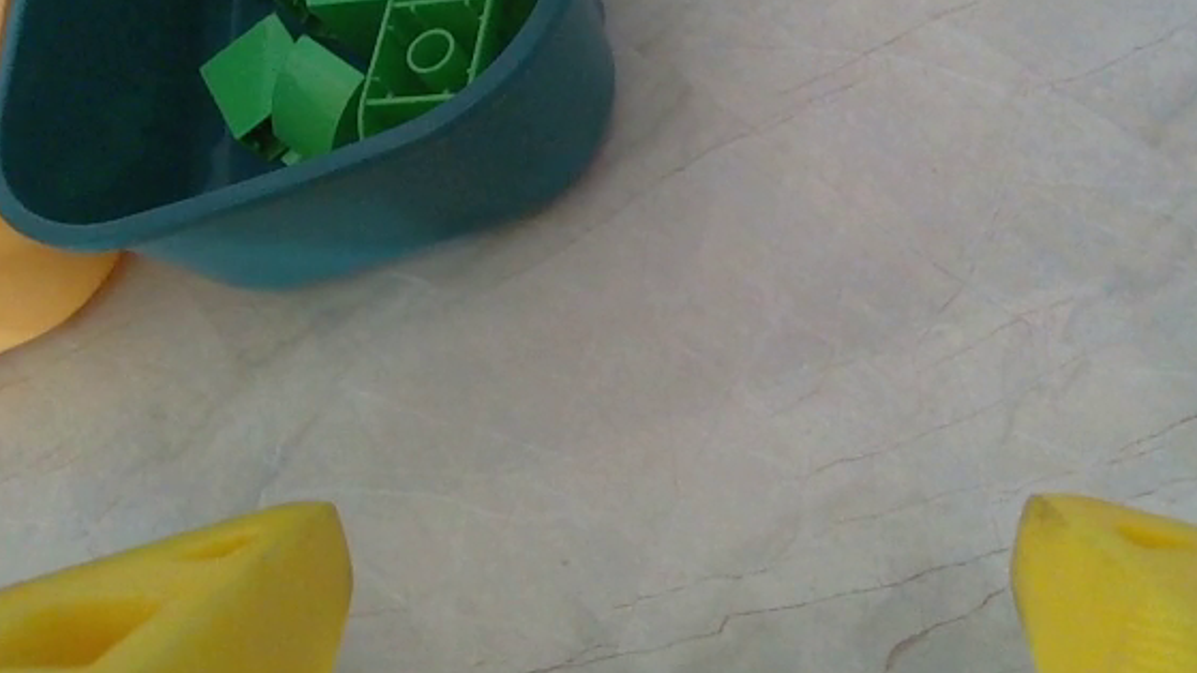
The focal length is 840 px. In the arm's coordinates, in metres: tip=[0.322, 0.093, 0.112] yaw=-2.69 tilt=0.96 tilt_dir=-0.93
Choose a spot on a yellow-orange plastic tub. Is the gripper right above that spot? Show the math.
Yellow-orange plastic tub: at (39, 286)
Going straight down, the gripper lands at: (798, 596)
Offset right in the image ≈ -0.213 m
Offset up in the image ≈ 0.086 m
Image right, in the arm's axes = (cos(yaw), sin(yaw)) = (cos(-2.69), sin(-2.69)) = (-0.900, -0.436)
Image up, in the arm's axes = (-sin(yaw), cos(yaw)) = (0.436, -0.900)
Move = offset right · image right + offset up · image up = -0.213 · (-0.900, -0.436) + 0.086 · (0.436, -0.900) = (0.229, 0.015) m
New position = tip + move = (0.322, 0.093) + (0.229, 0.015) = (0.551, 0.108) m
Distance to move = √(0.229² + 0.015²) = 0.229 m
Lined up (within 0.02 m)? 0.229 ≥ 0.02, so no
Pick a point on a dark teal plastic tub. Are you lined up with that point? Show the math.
Dark teal plastic tub: at (114, 153)
Going straight down, the gripper lands at: (798, 596)
Offset right in the image ≈ -0.183 m
Offset up in the image ≈ 0.119 m
Image right, in the arm's axes = (cos(yaw), sin(yaw)) = (cos(-2.69), sin(-2.69)) = (-0.900, -0.436)
Image up, in the arm's axes = (-sin(yaw), cos(yaw)) = (0.436, -0.900)
Move = offset right · image right + offset up · image up = -0.183 · (-0.900, -0.436) + 0.119 · (0.436, -0.900) = (0.217, -0.027) m
New position = tip + move = (0.322, 0.093) + (0.217, -0.027) = (0.539, 0.066) m
Distance to move = √(0.217² + (-0.027)²) = 0.219 m
Lined up (within 0.02 m)? 0.219 ≥ 0.02, so no
